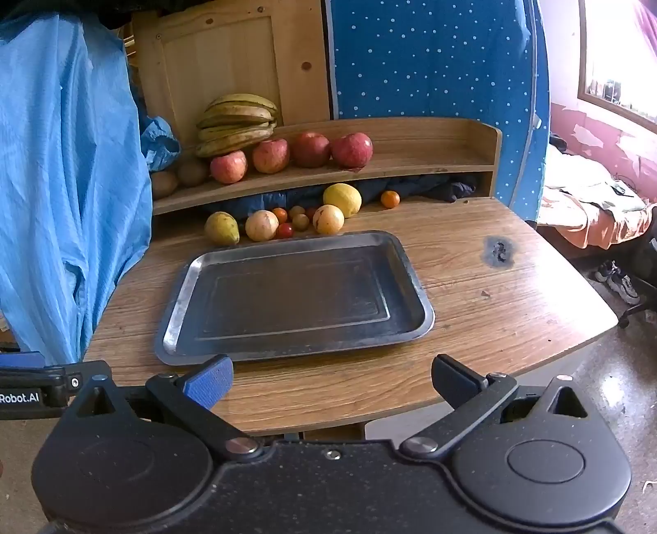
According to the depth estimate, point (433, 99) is 20.3 inches from the camera.
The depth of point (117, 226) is 14.9 inches.
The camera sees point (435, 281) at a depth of 14.5 inches.
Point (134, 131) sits 15.8 inches from the camera.
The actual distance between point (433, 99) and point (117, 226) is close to 24.3 inches.
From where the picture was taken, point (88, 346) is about 12.0 inches away.
